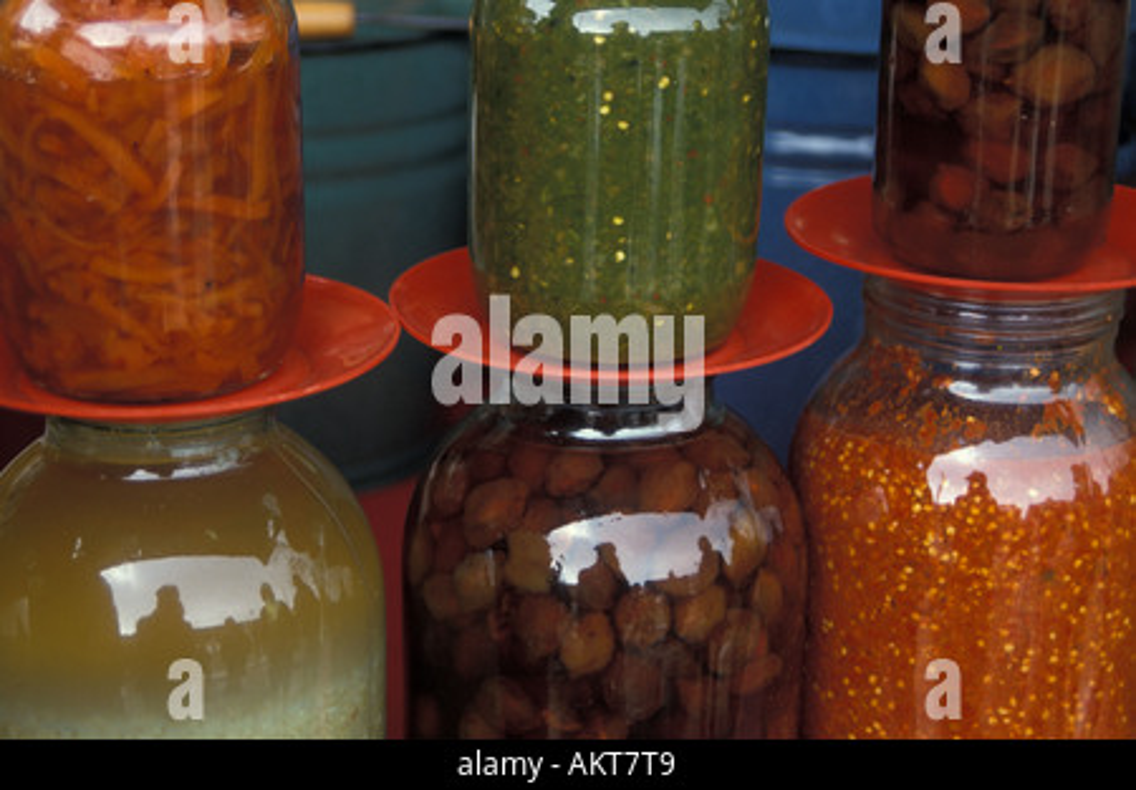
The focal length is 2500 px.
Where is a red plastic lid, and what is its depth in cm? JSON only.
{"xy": [748, 344], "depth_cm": 92.0}
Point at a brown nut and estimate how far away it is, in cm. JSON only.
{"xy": [1053, 76], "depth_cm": 89.5}
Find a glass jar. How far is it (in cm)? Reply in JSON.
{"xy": [602, 576], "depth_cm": 91.1}
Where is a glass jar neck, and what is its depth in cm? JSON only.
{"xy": [993, 326], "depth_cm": 95.8}
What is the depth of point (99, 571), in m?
0.872
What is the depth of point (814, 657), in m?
0.996
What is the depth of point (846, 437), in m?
0.975
